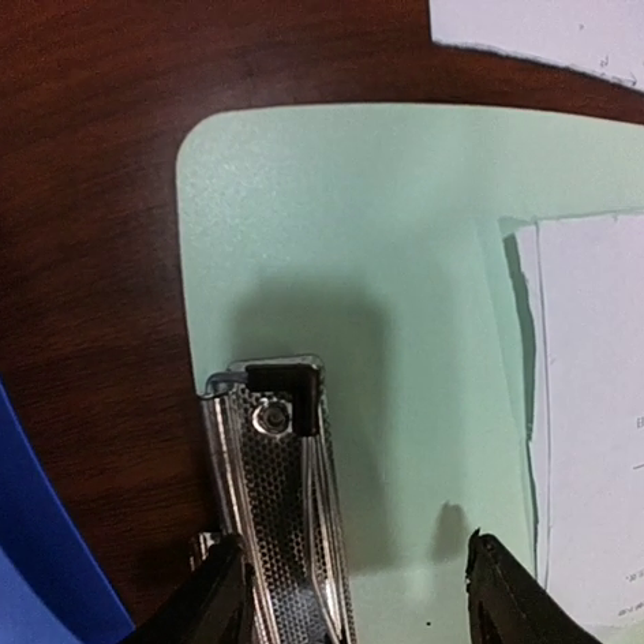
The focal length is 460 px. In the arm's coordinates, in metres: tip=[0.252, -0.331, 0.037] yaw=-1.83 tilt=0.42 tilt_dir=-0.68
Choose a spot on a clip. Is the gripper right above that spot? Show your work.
Clip: at (280, 519)
Going straight down, the gripper lands at: (347, 522)
Offset right in the image: about -0.017 m
Offset up in the image: about 0.003 m
Image right, in the arm's axes = (cos(yaw), sin(yaw)) = (cos(-1.83), sin(-1.83)) = (-0.256, -0.967)
Image up, in the arm's axes = (-sin(yaw), cos(yaw)) = (0.967, -0.256)
Move = offset right * image right + offset up * image up = -0.017 * (-0.256, -0.967) + 0.003 * (0.967, -0.256) = (0.007, 0.016) m
New position = tip + move = (0.252, -0.331) + (0.007, 0.016) = (0.259, -0.315) m
Distance to move = sqrt(0.007^2 + 0.016^2) = 0.017 m
Lined up (within 0.02 m)? 0.017 < 0.02, so yes
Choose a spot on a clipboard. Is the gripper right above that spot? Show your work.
Clipboard: at (337, 205)
Going straight down, the gripper lands at: (347, 522)
Offset right in the image: about -0.002 m
Offset up in the image: about 0.078 m
Image right, in the arm's axes = (cos(yaw), sin(yaw)) = (cos(-1.83), sin(-1.83)) = (-0.256, -0.967)
Image up, in the arm's axes = (-sin(yaw), cos(yaw)) = (0.967, -0.256)
Move = offset right * image right + offset up * image up = -0.002 * (-0.256, -0.967) + 0.078 * (0.967, -0.256) = (0.076, -0.018) m
New position = tip + move = (0.252, -0.331) + (0.076, -0.018) = (0.328, -0.349) m
Distance to move = sqrt(0.076^2 + (-0.018)^2) = 0.078 m
Lined up (within 0.02 m)? 0.078 >= 0.02, so no
